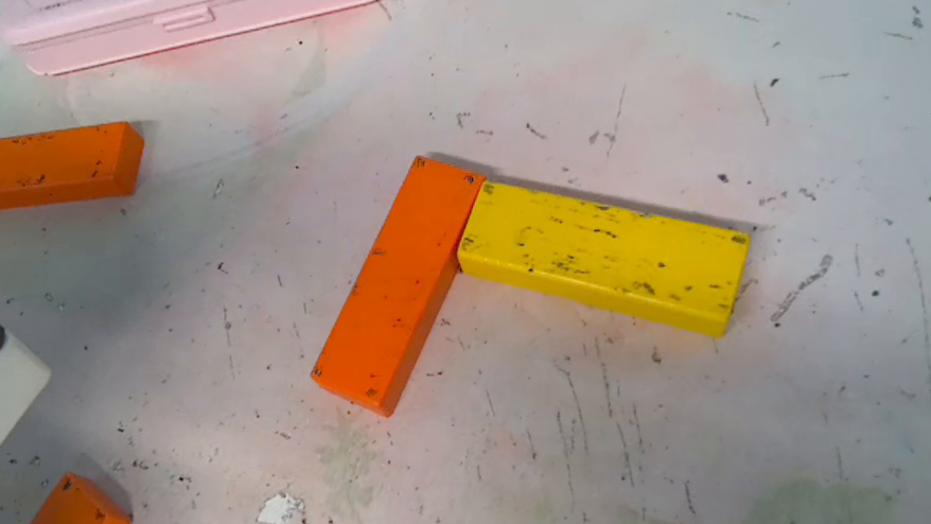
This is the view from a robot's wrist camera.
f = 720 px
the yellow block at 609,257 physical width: 32 millimeters
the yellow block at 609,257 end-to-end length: 89 millimeters
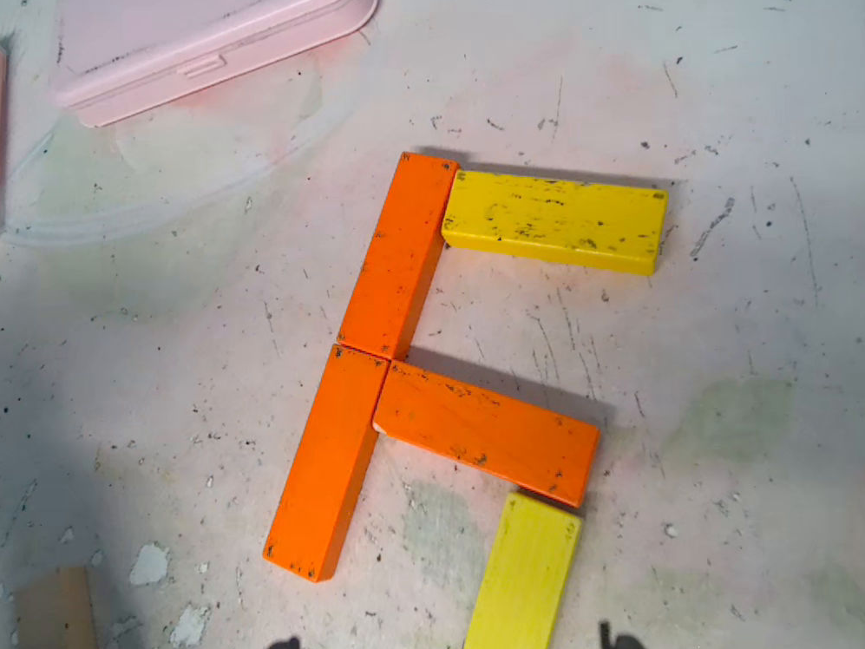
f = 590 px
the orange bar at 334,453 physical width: 31 millimeters
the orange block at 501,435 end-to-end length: 89 millimeters
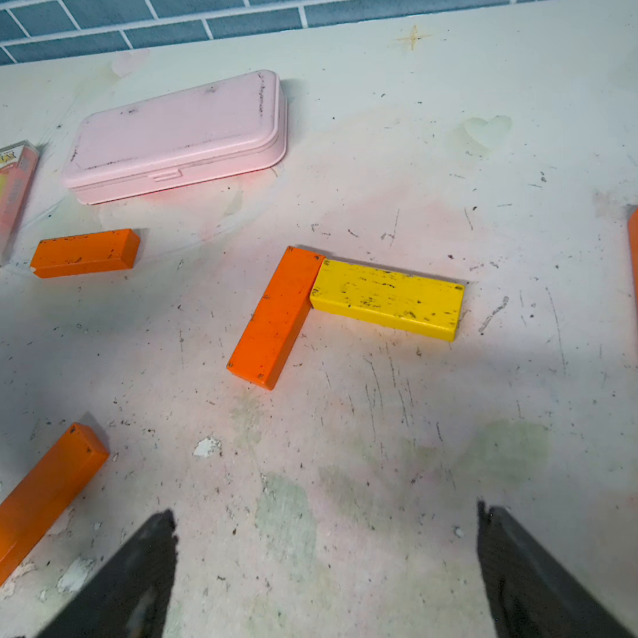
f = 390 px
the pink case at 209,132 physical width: 84 millimeters
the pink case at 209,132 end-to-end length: 204 millimeters
